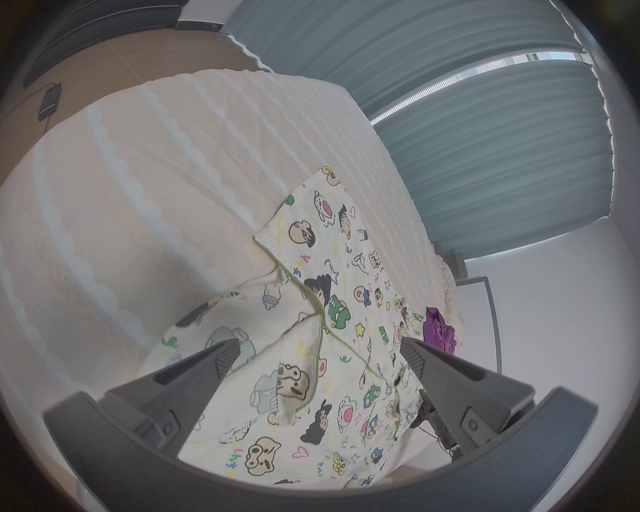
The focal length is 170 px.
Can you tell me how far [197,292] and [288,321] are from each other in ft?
0.319

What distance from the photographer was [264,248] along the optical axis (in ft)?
0.601

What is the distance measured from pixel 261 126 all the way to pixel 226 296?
25.8 cm

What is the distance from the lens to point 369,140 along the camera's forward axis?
67.0 cm

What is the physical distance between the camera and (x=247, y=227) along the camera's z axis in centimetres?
17.8

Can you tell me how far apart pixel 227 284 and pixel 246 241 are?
0.049 m

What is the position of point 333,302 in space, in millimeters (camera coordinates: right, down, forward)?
(20, 67, 239)

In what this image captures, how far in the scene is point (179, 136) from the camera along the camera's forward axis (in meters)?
0.134

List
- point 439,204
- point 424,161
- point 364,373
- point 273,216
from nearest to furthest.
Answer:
1. point 273,216
2. point 364,373
3. point 424,161
4. point 439,204

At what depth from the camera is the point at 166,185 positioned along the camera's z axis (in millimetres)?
122

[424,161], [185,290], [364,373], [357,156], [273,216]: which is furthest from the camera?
[424,161]

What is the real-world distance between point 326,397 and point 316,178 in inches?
13.25

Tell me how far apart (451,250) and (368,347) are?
201.1 centimetres

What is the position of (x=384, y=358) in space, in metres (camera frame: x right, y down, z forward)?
(0.136, 0.214, 0.313)

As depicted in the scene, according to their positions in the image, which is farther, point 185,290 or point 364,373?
point 364,373

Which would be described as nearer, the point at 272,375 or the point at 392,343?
the point at 272,375

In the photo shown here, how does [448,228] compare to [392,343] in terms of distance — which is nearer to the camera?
[392,343]

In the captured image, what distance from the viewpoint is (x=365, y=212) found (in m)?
0.403

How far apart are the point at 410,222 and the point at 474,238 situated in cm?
133.3

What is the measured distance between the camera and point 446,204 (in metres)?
1.318

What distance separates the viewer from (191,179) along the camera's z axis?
0.465 ft

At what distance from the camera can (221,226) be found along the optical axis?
0.157 m

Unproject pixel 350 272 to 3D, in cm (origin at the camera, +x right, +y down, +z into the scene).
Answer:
(5.5, 2.8, 29.1)
